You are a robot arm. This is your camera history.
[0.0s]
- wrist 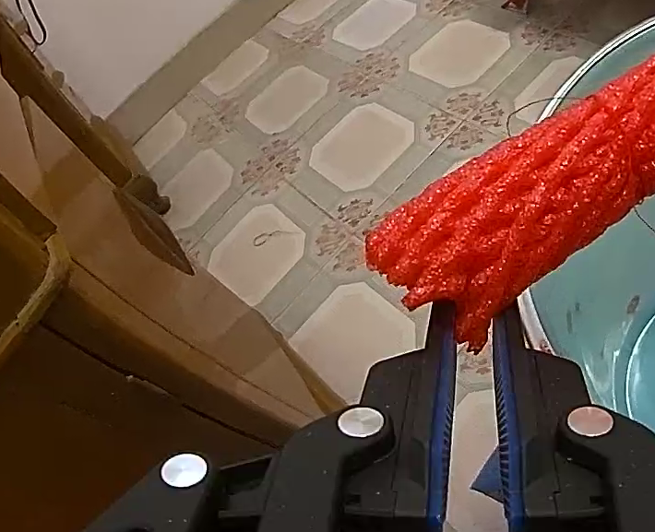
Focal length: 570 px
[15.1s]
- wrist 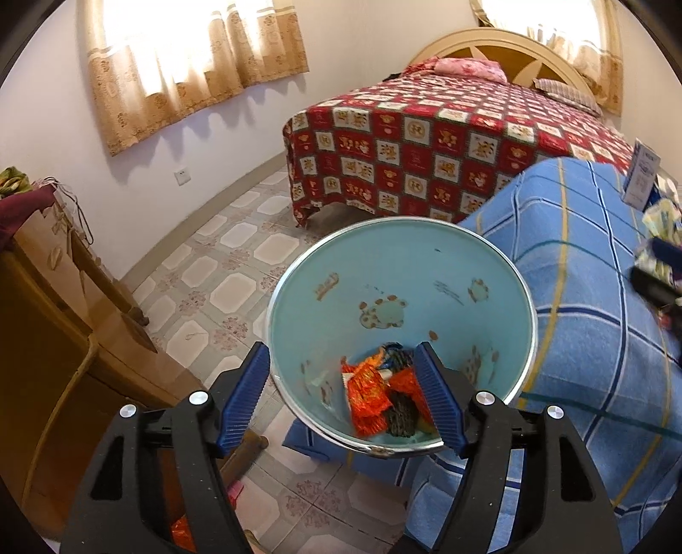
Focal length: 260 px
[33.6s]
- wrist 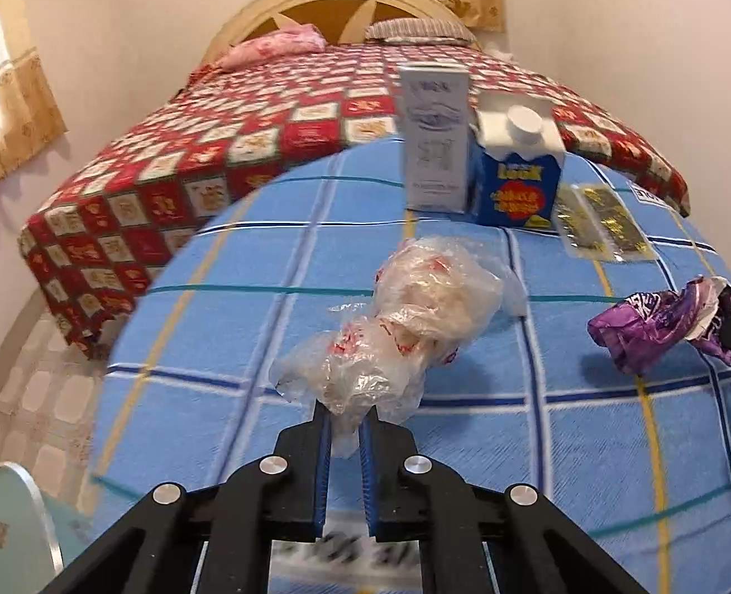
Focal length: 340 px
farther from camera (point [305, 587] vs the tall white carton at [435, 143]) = the tall white carton at [435, 143]
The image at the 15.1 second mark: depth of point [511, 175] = 57.7 centimeters
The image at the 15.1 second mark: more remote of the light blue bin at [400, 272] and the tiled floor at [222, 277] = the tiled floor
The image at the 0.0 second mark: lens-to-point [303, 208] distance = 110.6 centimeters
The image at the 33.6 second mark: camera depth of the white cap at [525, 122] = 21.9 centimeters
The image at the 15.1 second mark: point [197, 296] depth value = 108.6 centimeters
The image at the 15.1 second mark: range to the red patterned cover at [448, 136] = 61.4 centimeters
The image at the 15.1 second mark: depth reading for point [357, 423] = 31.0 centimeters
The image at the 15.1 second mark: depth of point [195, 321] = 98.8 centimeters
